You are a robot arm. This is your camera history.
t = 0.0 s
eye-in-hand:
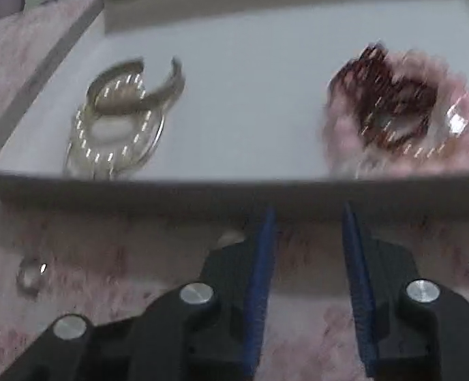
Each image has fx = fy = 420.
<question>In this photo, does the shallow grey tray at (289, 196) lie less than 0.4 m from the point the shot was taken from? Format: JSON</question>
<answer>{"answer": true}</answer>
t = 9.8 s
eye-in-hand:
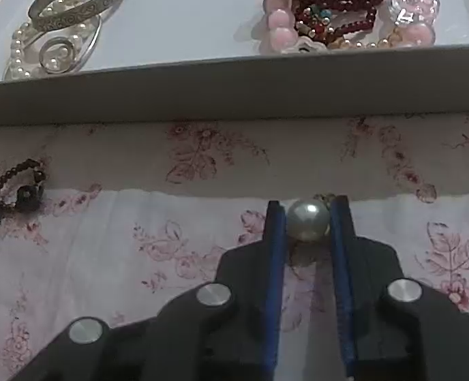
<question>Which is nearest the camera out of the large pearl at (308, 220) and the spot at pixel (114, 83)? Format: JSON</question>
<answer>{"answer": "large pearl at (308, 220)"}</answer>
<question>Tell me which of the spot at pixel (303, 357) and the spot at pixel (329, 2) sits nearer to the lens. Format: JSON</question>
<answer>{"answer": "spot at pixel (303, 357)"}</answer>
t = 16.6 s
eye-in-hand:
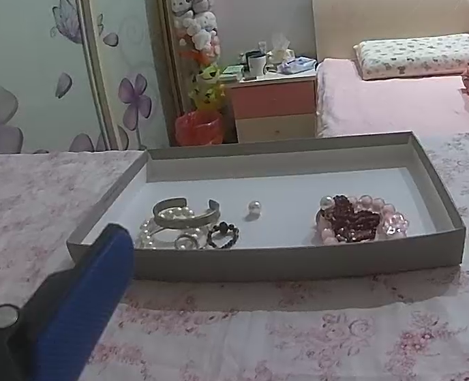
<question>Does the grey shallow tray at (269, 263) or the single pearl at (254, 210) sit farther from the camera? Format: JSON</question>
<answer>{"answer": "single pearl"}</answer>
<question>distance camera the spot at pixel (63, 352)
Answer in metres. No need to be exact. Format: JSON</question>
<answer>{"answer_m": 0.08}</answer>
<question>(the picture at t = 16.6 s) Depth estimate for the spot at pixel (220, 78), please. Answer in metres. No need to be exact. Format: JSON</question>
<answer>{"answer_m": 2.12}</answer>
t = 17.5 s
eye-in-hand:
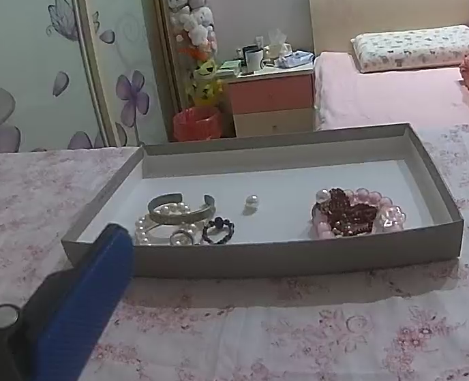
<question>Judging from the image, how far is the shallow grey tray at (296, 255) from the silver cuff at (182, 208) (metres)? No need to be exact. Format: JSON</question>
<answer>{"answer_m": 0.15}</answer>
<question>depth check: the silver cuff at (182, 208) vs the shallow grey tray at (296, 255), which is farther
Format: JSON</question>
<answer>{"answer": "silver cuff"}</answer>
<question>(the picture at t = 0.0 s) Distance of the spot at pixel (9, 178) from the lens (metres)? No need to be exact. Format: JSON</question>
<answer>{"answer_m": 0.21}</answer>
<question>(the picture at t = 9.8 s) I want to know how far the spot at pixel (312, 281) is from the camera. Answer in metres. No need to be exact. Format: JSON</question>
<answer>{"answer_m": 0.12}</answer>
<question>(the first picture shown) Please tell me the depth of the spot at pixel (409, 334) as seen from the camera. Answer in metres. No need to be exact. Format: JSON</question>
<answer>{"answer_m": 0.07}</answer>
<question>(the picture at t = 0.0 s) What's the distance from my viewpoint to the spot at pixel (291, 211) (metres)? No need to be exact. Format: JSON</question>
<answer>{"answer_m": 0.17}</answer>
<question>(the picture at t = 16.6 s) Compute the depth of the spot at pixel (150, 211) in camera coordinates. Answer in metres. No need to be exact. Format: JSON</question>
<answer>{"answer_m": 0.45}</answer>
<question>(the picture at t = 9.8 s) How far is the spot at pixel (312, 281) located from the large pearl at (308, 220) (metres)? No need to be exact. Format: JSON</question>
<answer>{"answer_m": 0.02}</answer>
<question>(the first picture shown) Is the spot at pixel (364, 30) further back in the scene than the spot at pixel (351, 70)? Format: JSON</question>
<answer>{"answer": true}</answer>
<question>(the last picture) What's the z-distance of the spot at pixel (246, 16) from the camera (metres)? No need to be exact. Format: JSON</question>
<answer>{"answer_m": 2.26}</answer>
